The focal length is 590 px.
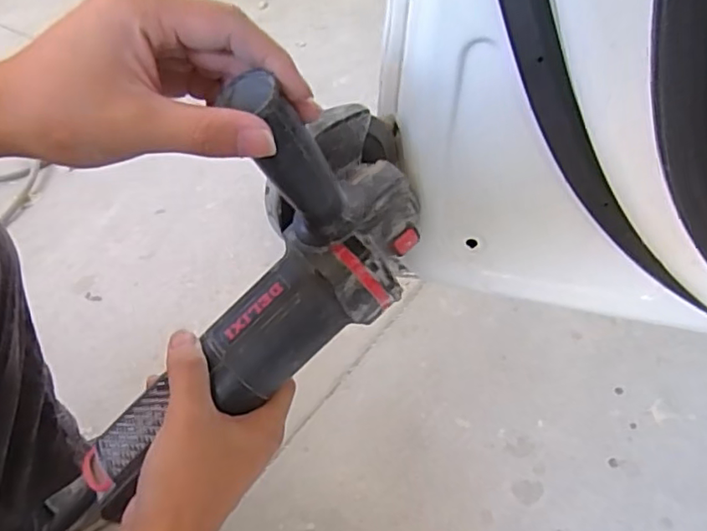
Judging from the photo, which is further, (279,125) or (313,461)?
(313,461)

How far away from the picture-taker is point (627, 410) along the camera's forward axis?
74.1 cm

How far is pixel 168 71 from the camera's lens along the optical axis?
0.287 meters

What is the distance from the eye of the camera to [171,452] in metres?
0.317

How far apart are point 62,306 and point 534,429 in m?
0.742

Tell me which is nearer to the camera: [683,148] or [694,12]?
[694,12]

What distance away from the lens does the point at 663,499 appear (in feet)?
2.161

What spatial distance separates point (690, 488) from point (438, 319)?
1.206ft

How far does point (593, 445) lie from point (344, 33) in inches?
49.69

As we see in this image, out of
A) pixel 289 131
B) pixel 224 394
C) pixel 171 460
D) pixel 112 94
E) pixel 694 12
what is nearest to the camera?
pixel 694 12

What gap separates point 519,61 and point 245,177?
85.9cm

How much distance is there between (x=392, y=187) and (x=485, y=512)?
1.512ft

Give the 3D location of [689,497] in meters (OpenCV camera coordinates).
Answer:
(0.376, 0.260, 0.658)

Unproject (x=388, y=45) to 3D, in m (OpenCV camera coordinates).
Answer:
(0.023, -0.142, 0.384)

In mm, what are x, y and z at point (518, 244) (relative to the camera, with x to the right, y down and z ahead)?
(116, -15, 415)

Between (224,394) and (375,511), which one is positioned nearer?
(224,394)

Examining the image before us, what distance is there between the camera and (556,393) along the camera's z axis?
766mm

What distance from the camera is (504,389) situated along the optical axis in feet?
2.544

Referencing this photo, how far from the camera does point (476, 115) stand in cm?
36.4

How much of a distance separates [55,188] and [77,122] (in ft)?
3.405

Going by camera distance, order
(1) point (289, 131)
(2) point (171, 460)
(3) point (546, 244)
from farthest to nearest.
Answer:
1. (3) point (546, 244)
2. (2) point (171, 460)
3. (1) point (289, 131)

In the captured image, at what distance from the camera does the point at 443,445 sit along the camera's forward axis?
72.8 centimetres

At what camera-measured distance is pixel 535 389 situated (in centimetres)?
77.1
